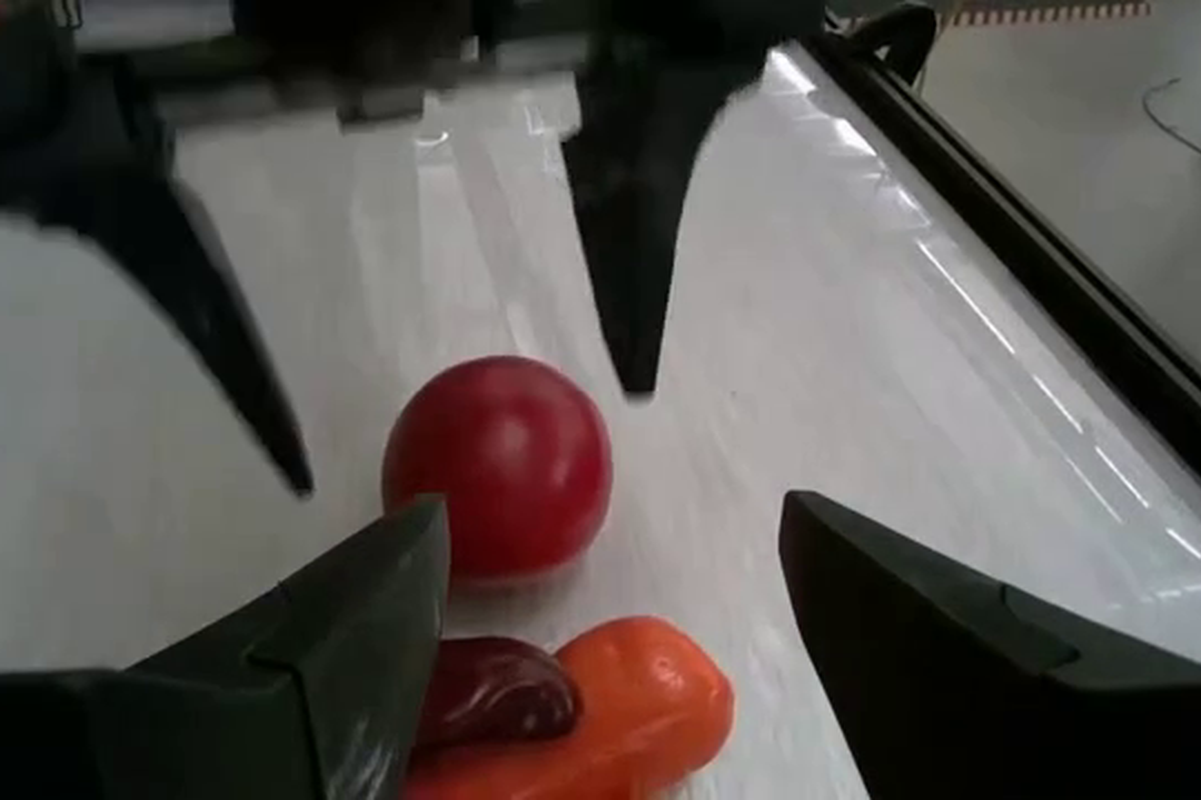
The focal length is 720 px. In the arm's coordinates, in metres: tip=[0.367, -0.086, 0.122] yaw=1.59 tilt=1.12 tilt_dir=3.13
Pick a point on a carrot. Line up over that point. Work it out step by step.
Carrot: at (657, 692)
Spot straight below the gripper: (573, 717)
Offset right in the picture: about 0.021 m
Offset up in the picture: about 0.010 m
Picture right, in the arm's axes = (cos(yaw), sin(yaw)) = (cos(1.59), sin(1.59)) = (-0.019, 1.000)
Picture up, in the arm's axes = (-sin(yaw), cos(yaw)) = (-1.000, -0.019)
Move = offset right * picture right + offset up * picture up = 0.021 * (-0.019, 1.000) + 0.010 * (-1.000, -0.019) = (-0.010, 0.021) m
Goal = tip + move = (0.367, -0.086) + (-0.010, 0.021) = (0.357, -0.065) m
Distance to move = sqrt((-0.010)^2 + 0.021^2) = 0.023 m
Lined up before moving (within 0.02 m)? 0.023 >= 0.02, so no
